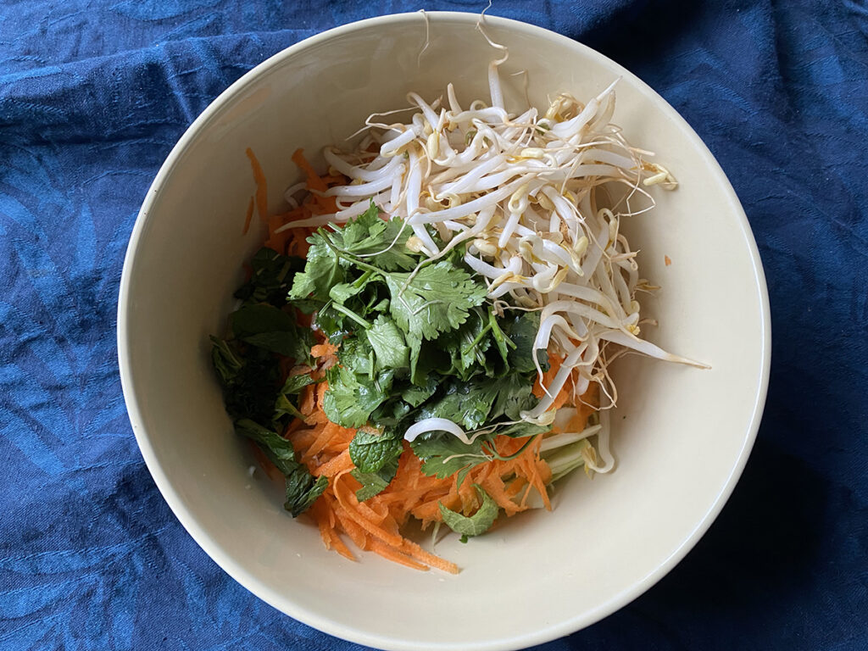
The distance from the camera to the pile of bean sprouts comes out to 35.7cm.
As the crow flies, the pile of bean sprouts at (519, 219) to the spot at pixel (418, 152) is 4.6cm.
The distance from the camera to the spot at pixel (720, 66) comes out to 42.0cm.
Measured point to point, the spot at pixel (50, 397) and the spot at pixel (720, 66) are 30.2cm apart.
